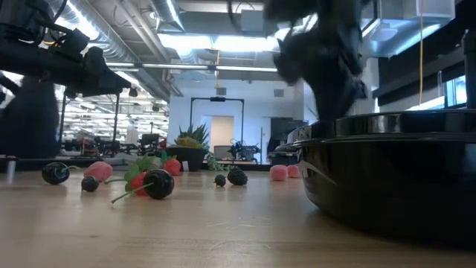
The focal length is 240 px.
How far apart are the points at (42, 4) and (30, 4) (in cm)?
2.0
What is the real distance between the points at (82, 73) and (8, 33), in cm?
14.4
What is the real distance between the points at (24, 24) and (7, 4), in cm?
4.1
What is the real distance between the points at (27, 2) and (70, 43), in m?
0.079
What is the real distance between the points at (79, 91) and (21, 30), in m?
0.139
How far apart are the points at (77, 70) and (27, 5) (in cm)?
11.9
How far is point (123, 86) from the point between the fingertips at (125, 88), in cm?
3.6
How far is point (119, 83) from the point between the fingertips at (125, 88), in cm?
4.2
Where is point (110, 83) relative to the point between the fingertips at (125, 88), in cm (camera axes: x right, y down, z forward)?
-0.4, -0.1, -5.7
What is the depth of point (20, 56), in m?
0.398
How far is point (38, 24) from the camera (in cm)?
41.8
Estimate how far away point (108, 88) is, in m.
0.479
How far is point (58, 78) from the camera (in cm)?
44.2
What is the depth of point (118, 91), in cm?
55.2
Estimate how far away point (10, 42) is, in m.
0.391
